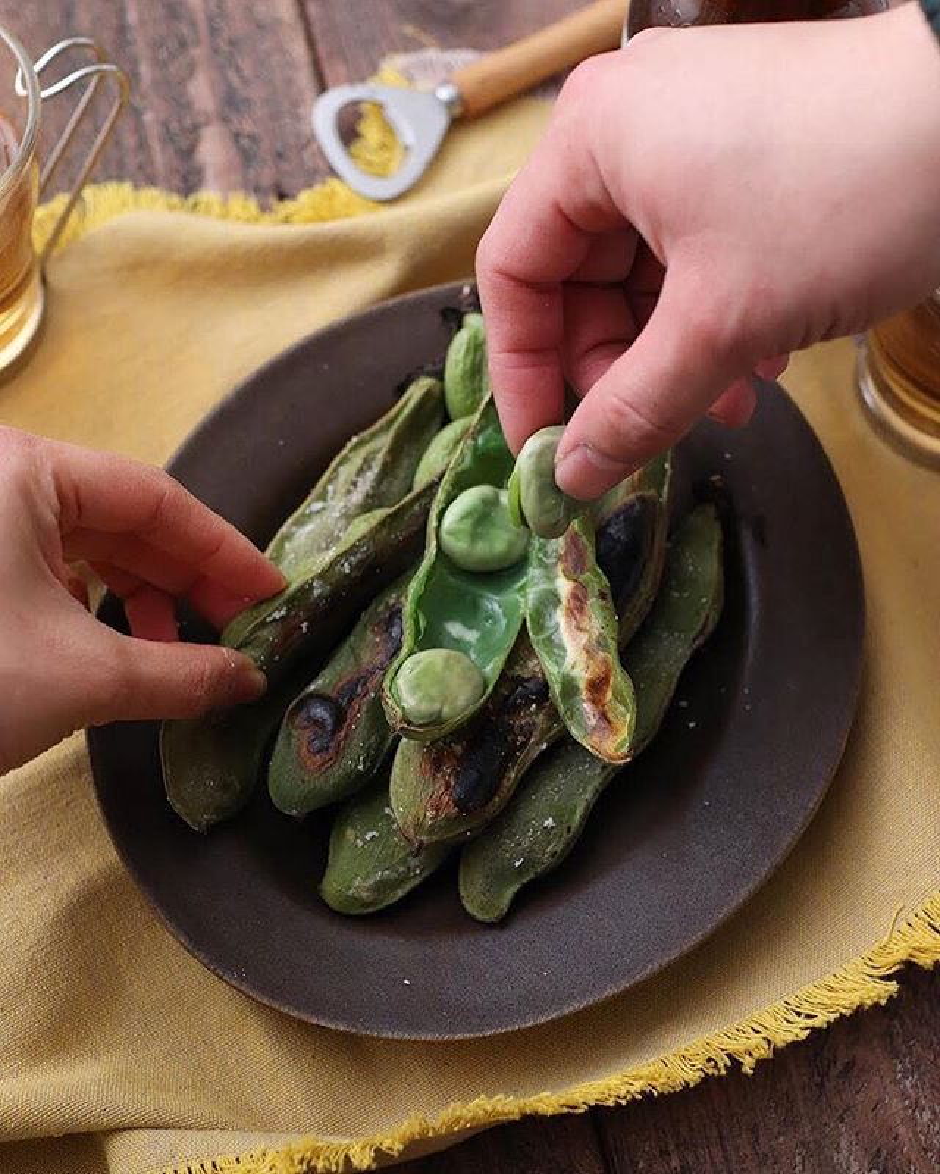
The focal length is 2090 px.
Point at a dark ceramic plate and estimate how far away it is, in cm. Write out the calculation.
Position in the image: (636, 827)
Endpoints: (160, 910), (859, 575)
Apparent size = √((859 − 160)² + (910 − 575)²) = 775 px
Real size ≈ 21.4 cm
Distance from the camera = focal length × real size ÷ apparent size = 2090 × 21.4 ÷ 775 = 57.7 cm
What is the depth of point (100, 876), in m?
0.595
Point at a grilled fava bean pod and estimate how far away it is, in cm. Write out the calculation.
Position in the image: (569, 761)
Endpoints: (478, 917), (718, 523)
Apparent size = √((718 − 478)² + (917 − 523)²) = 461 px
Real size ≈ 12.7 cm
Distance from the camera = focal length × real size ÷ apparent size = 2090 × 12.7 ÷ 461 = 57.6 cm
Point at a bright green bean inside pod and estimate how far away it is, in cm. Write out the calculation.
Position in the image: (541, 488)
Endpoints: (535, 432), (547, 537)
Apparent size = √((547 − 535)² + (537 − 432)²) = 106 px
Real size ≈ 2.7 cm
Distance from the camera = focal length × real size ÷ apparent size = 2090 × 2.7 ÷ 106 = 53.2 cm
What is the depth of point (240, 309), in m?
0.685
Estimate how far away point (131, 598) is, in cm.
59.5
